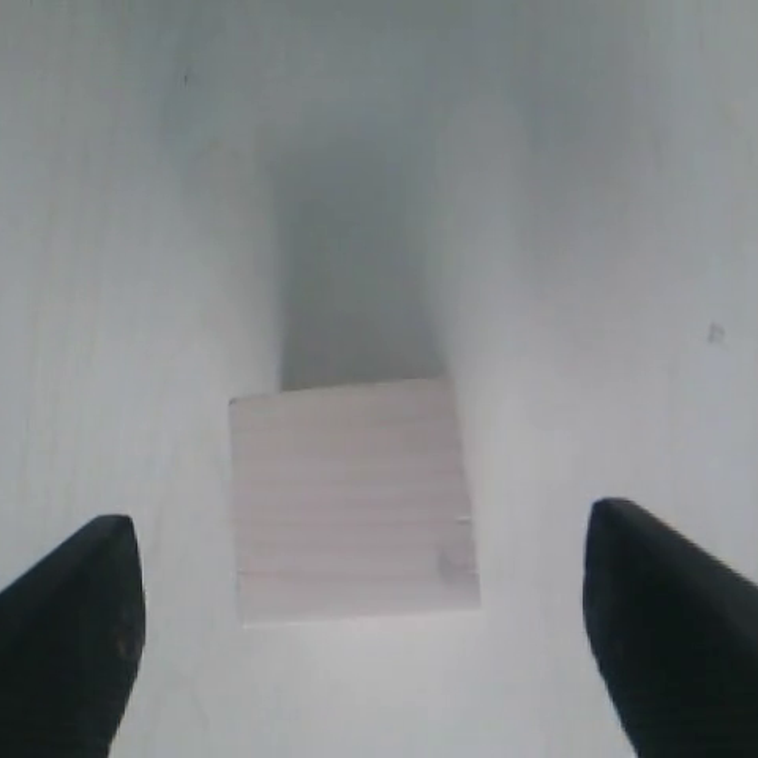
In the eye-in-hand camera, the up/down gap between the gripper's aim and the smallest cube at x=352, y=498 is 5 millimeters up.
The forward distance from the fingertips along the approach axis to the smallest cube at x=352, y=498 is 12 millimeters.
